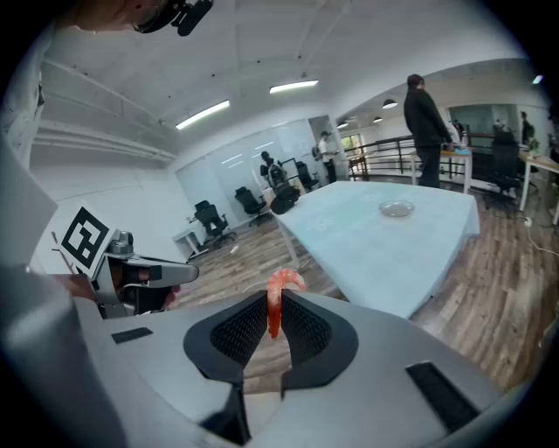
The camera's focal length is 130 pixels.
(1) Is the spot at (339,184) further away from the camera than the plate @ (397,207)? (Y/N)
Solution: Y
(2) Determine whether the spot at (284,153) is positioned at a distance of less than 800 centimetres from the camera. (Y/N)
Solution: Y
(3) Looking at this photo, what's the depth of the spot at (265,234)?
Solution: 269.9 centimetres.
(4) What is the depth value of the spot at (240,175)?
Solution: 360.9 centimetres, roughly.
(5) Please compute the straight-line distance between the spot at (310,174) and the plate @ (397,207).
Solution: Just about 388.0 centimetres.
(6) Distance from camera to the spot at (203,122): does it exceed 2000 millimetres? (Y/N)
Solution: Y
